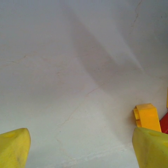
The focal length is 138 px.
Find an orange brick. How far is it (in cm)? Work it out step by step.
Location: (147, 117)
Endpoints: (136, 121), (158, 116)
Span in pixels = sqrt((158 - 136)**2 + (121 - 116)**2) = 23 px
Actual span ~ 2.8 cm
Depth = focal length * actual span / span in pixels = 138 * 2.8 / 23 = 16.8 cm
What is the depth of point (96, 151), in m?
0.17
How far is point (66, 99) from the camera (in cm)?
16.5
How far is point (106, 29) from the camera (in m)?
0.18
